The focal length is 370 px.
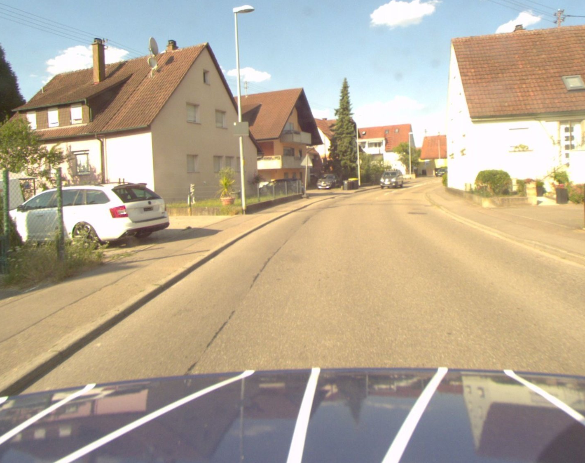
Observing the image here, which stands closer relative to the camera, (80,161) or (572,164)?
(572,164)

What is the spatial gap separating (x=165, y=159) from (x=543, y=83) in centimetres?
2051

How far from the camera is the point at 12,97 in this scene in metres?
34.1

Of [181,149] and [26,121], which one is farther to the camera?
[26,121]

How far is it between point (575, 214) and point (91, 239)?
16.2 meters

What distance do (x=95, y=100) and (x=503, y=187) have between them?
2276 cm

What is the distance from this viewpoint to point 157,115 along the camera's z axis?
18.4 m

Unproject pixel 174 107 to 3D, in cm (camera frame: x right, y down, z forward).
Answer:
(-614, -655, 1940)

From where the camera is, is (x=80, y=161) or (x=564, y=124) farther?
(x=80, y=161)

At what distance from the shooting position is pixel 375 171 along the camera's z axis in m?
51.2

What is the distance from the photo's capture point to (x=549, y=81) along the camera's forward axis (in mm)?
18598

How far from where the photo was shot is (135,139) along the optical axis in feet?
61.5

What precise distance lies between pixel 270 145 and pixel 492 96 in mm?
22699

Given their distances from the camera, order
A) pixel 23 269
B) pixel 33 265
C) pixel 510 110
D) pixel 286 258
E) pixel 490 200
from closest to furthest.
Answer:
pixel 33 265
pixel 23 269
pixel 286 258
pixel 490 200
pixel 510 110

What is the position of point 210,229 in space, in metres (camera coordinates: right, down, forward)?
(-2.52, -0.13, 11.99)

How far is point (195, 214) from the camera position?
52.5ft

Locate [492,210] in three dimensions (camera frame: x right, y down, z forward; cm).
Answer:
(826, -88, 1495)

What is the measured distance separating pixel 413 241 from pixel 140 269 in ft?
22.6

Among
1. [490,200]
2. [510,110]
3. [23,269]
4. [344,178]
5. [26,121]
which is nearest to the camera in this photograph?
[23,269]

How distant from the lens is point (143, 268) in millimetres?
7153

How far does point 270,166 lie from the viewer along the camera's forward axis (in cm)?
3604

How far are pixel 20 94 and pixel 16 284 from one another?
38363 mm

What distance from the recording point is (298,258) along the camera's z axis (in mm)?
7809
